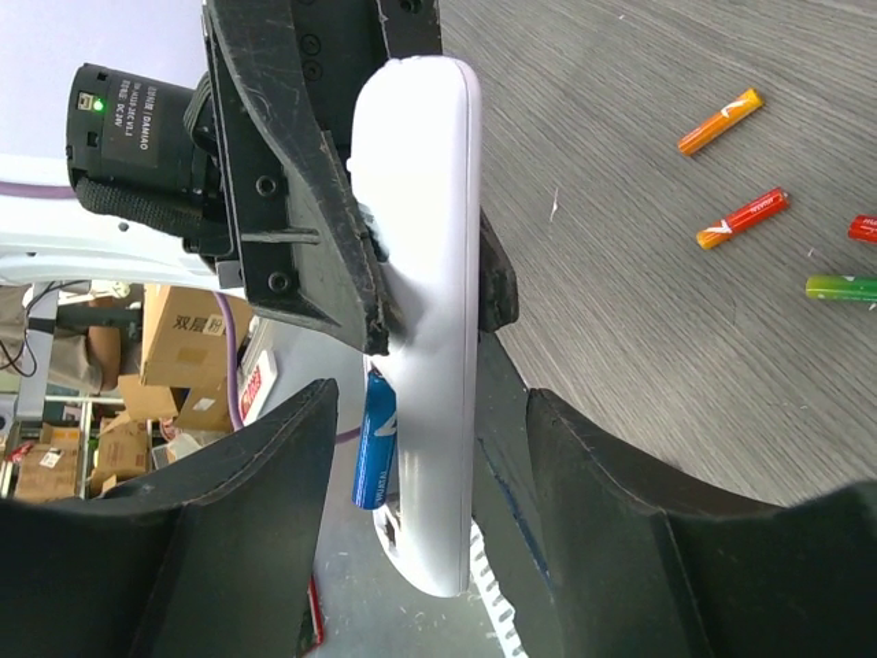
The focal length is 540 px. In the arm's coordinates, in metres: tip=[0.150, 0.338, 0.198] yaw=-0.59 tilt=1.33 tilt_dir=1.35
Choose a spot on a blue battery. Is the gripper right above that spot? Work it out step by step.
Blue battery: at (378, 418)
Spot straight below the gripper: (430, 393)
Error right in the image ≈ -0.008 m
Error up in the image ≈ -0.006 m
Image right, in the arm's axes = (cos(yaw), sin(yaw)) = (cos(-0.59), sin(-0.59)) = (0.831, -0.556)
Image up, in the arm's axes = (-sin(yaw), cos(yaw)) = (0.556, 0.831)
Move = error right · image right + error up · image up = -0.008 · (0.831, -0.556) + (-0.006) · (0.556, 0.831) = (-0.010, -0.001) m
New position = tip + move = (0.150, 0.338) + (-0.010, -0.001) = (0.140, 0.337) m
Length of the move = √((-0.010)² + (-0.001)²) = 0.010 m
Lined up (within 0.02 m)? 0.010 < 0.02, so yes
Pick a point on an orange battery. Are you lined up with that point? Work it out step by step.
Orange battery: at (747, 102)
Spot straight below the gripper: (430, 393)
Error right in the image ≈ 0.028 m
Error up in the image ≈ 0.155 m
Image right, in the arm's axes = (cos(yaw), sin(yaw)) = (cos(-0.59), sin(-0.59)) = (0.831, -0.556)
Image up, in the arm's axes = (-sin(yaw), cos(yaw)) = (0.556, 0.831)
Move = error right · image right + error up · image up = 0.028 · (0.831, -0.556) + 0.155 · (0.556, 0.831) = (0.109, 0.113) m
New position = tip + move = (0.150, 0.338) + (0.109, 0.113) = (0.259, 0.451) m
Length of the move = √(0.109² + 0.113²) = 0.157 m
Lined up (within 0.02 m)? 0.157 ≥ 0.02, so no
